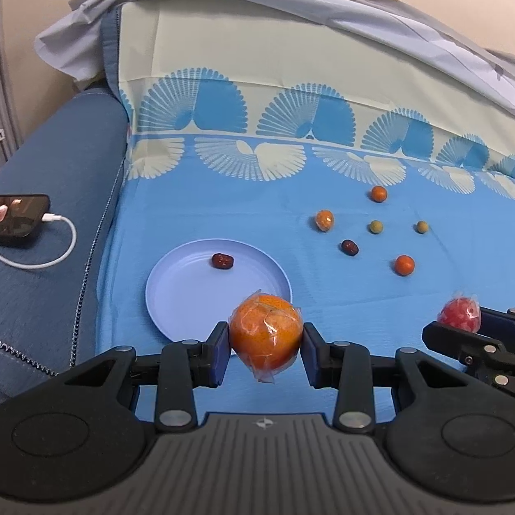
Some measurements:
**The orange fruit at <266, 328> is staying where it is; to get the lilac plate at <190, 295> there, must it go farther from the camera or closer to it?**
Closer.

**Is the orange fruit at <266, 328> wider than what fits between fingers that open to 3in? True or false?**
False.

